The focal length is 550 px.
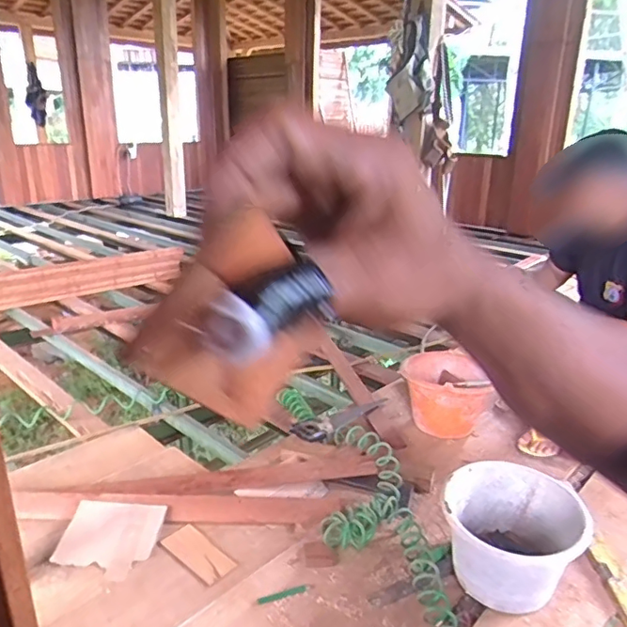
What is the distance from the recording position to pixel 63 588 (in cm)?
110.9

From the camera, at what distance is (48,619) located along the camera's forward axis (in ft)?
3.449

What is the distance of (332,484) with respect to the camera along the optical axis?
4.627ft

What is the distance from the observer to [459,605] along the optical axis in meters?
1.066

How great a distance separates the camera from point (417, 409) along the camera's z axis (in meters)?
1.612

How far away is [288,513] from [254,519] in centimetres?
8.2

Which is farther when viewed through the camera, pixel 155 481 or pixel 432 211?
pixel 155 481

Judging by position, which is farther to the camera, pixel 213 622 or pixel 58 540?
pixel 58 540

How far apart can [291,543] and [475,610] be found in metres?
0.402

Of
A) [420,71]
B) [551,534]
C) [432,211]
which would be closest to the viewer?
[432,211]

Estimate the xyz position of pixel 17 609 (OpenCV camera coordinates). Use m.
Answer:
(-0.144, 0.145, 0.266)

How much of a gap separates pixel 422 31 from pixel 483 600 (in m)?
2.365

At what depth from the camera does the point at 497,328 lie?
27.0 centimetres

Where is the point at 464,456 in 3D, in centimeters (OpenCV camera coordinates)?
(44.7, 42.2, 160.6)

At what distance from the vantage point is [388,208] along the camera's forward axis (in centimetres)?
19.8

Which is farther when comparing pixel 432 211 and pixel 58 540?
pixel 58 540

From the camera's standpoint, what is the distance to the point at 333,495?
1383mm

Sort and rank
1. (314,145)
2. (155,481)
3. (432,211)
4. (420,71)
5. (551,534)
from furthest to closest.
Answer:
1. (420,71)
2. (155,481)
3. (551,534)
4. (432,211)
5. (314,145)

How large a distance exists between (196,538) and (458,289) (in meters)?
1.175

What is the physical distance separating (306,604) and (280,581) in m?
0.082

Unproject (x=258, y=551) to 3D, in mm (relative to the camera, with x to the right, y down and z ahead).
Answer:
(-120, 526, 1203)

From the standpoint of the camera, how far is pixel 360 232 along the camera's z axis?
19.9 centimetres

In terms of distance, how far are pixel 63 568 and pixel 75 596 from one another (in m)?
0.099
